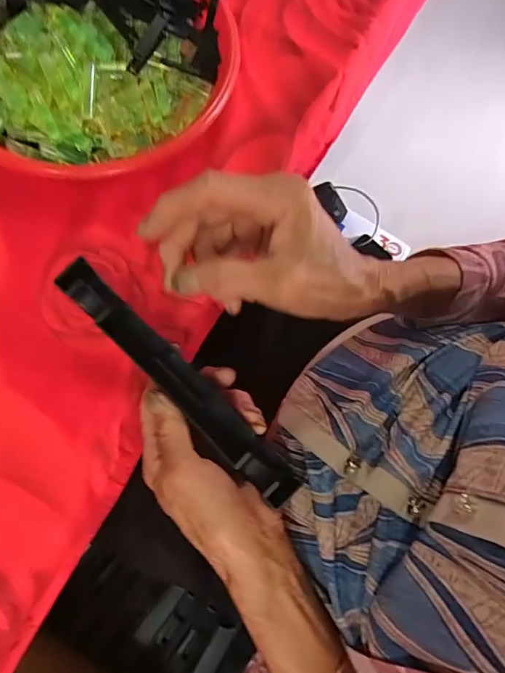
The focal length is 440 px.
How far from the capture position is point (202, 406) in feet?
0.93

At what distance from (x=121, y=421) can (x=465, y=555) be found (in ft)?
0.75

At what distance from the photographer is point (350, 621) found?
26.0 centimetres

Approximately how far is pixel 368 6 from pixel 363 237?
0.44 meters

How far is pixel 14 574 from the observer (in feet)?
0.94

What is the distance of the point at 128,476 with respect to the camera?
1.301 feet

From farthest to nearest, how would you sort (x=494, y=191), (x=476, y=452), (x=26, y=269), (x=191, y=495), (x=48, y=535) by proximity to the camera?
(x=494, y=191), (x=26, y=269), (x=48, y=535), (x=191, y=495), (x=476, y=452)

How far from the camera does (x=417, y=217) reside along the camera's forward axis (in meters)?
1.44

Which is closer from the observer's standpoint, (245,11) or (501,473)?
(501,473)

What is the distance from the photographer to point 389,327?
1.130ft

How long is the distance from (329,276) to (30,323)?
225mm

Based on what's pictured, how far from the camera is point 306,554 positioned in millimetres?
293

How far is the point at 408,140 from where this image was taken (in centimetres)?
129.8

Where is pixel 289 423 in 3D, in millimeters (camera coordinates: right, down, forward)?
(24, 60, 304)

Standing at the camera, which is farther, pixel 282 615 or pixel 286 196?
pixel 282 615

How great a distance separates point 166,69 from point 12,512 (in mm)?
370

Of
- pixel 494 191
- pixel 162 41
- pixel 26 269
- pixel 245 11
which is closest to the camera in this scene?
pixel 26 269

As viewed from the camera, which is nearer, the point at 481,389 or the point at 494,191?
the point at 481,389

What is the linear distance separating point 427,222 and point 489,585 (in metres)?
1.42

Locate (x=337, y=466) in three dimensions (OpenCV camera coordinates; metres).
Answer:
(0.051, 0.080, 0.272)

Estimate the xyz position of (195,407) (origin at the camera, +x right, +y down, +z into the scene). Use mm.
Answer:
(-37, 46, 279)

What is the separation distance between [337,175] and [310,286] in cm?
119.2

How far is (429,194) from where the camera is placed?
1405mm
